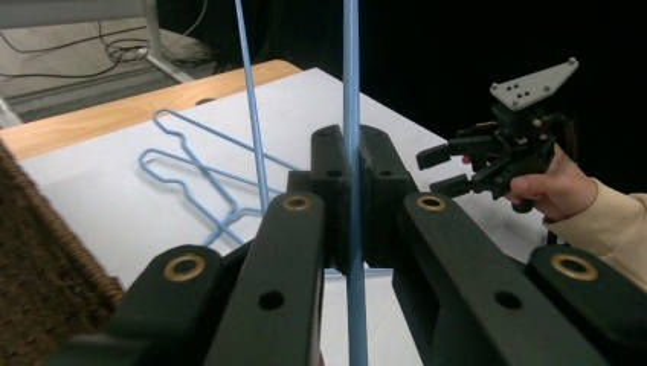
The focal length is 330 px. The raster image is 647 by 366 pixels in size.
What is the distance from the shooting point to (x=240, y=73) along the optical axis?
2.136 feet

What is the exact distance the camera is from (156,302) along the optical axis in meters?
0.055

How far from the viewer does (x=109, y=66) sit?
69.27 inches

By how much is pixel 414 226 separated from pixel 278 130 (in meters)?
0.445

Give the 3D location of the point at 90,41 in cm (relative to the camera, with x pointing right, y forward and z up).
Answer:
(-134.1, 189.1, 81.5)

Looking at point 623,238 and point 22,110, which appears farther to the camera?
point 22,110

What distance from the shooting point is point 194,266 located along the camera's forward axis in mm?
65

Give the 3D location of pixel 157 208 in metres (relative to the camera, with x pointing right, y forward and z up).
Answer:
(-0.175, 0.348, -0.026)

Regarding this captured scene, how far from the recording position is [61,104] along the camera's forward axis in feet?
4.757

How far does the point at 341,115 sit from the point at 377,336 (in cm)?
37.5

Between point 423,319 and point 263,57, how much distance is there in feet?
5.731

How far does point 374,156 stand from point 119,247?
0.300m

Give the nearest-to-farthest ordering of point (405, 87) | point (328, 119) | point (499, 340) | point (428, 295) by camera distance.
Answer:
point (499, 340) → point (428, 295) → point (328, 119) → point (405, 87)

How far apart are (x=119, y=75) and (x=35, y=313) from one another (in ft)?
5.975

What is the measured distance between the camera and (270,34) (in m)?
1.561

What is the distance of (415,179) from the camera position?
18.80 inches

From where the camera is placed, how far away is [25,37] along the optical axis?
1764 mm

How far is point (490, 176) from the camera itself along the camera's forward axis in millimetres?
345

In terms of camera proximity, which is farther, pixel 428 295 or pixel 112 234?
pixel 112 234

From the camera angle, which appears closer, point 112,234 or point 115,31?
point 112,234

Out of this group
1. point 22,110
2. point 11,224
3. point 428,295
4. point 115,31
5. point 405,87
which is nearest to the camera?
point 428,295

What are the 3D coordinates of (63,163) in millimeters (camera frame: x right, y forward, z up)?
(-288, 363, 21)

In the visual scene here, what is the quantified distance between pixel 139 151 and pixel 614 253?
552 millimetres
